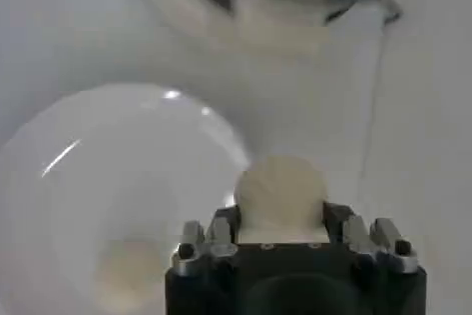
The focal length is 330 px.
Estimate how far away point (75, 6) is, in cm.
37.4
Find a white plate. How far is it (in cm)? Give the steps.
Location: (122, 164)
Edges: (36, 117), (133, 236)
Size in the image = sqrt((133 - 36)^2 + (236 - 117)^2) = 154 px
Real size: about 17.3 cm
Distance from the camera = focal length * real size / size in the image = 330 * 17.3 / 154 = 37.1 cm
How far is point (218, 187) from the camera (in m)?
0.438
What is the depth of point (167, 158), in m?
0.413
